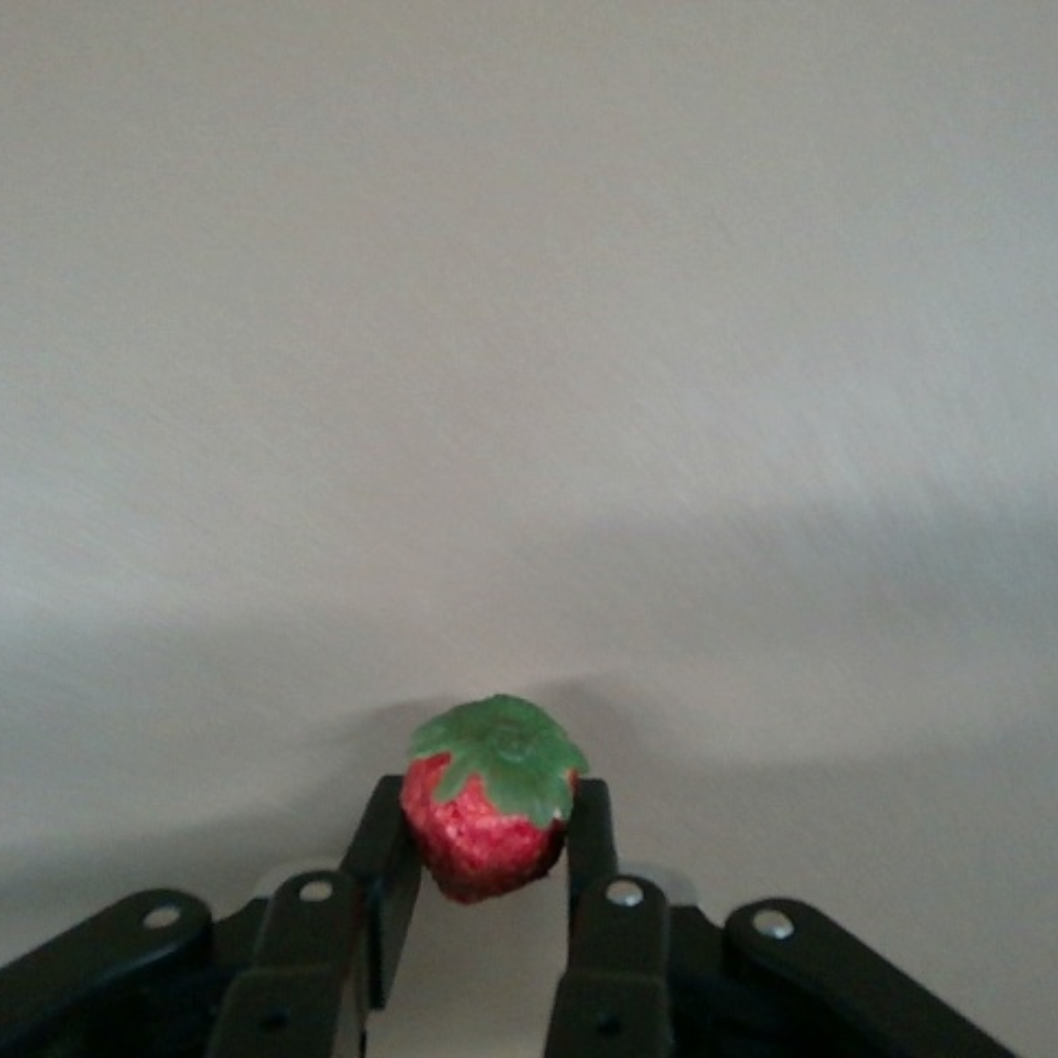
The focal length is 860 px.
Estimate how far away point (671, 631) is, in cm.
18.6
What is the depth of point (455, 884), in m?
0.137
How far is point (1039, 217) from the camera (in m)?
0.197
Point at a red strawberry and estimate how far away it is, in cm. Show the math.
Pixel: (490, 776)
Endpoints: (453, 708), (537, 875)
Apparent span = sqrt((537 - 453)^2 + (875 - 708)^2) = 187 px
Actual span: about 3.2 cm
Distance from the camera = focal length * actual span / apparent span = 860 * 3.2 / 187 = 14.7 cm
